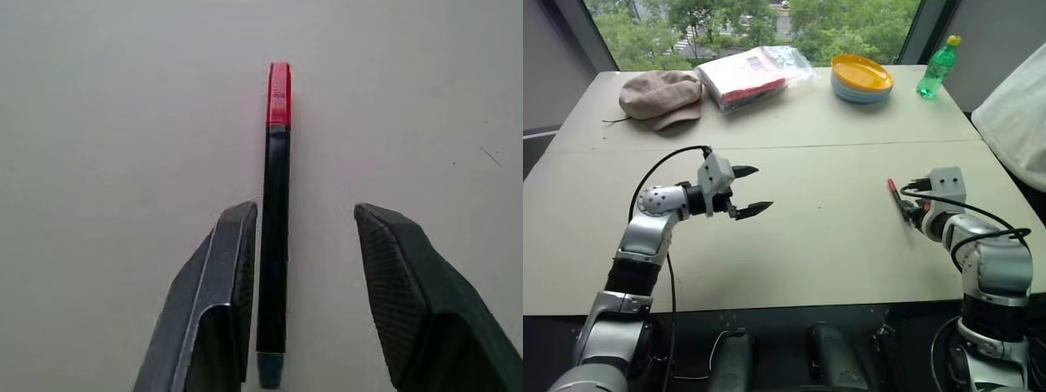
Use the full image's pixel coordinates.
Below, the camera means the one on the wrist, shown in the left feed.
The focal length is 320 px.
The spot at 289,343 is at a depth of 11.4 cm.
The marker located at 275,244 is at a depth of 12.1 cm.
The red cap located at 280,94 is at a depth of 12.3 cm.
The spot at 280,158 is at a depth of 12.3 cm.
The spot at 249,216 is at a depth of 8.5 cm.
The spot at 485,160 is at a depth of 13.7 cm.
